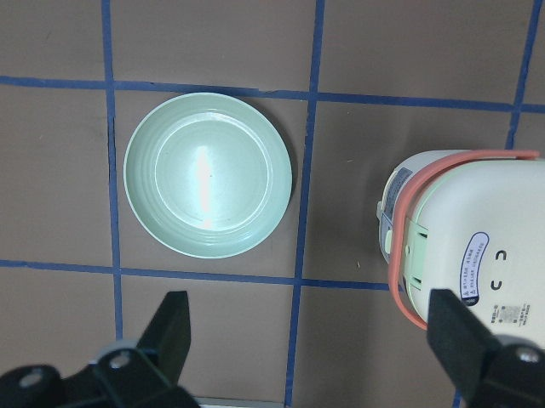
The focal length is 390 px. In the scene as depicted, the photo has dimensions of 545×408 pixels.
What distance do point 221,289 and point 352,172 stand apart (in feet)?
0.74

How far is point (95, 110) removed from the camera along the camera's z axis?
1.576ft

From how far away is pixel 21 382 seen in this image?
9.6 centimetres

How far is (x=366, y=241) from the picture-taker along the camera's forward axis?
502 mm

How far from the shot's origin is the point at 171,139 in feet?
1.58

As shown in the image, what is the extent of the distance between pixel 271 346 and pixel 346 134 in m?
0.30

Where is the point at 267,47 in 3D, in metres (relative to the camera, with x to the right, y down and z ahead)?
(-0.010, -0.184, 0.463)

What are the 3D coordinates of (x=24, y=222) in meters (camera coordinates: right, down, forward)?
(-0.326, 0.025, 0.508)

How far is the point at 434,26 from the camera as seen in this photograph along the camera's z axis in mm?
455

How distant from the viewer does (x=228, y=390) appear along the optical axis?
543 mm

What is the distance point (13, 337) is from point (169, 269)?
0.24m

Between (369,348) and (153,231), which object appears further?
(369,348)

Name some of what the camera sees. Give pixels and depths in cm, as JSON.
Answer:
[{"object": "cooker", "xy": [460, 246], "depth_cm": 31.1}]

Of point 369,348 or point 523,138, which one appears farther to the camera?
point 369,348

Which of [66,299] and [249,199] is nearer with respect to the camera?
[249,199]

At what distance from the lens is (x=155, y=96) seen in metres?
0.48

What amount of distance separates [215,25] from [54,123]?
23.1cm

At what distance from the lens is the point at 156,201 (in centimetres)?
49.4
